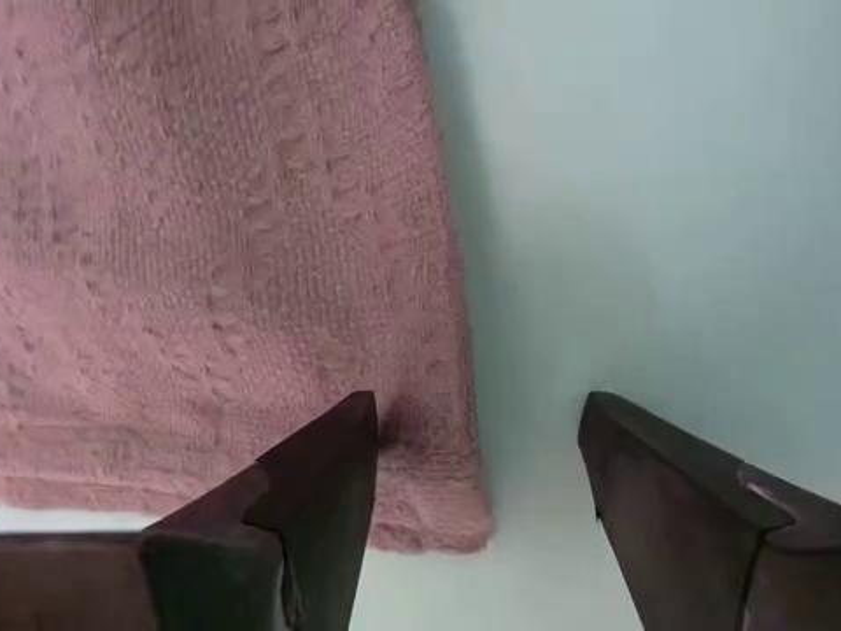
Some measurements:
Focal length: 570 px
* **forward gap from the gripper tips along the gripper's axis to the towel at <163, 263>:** 1.0 cm
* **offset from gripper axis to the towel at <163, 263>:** 6.1 cm to the left / 2.8 cm up
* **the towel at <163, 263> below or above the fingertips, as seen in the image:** above
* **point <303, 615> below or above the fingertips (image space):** below
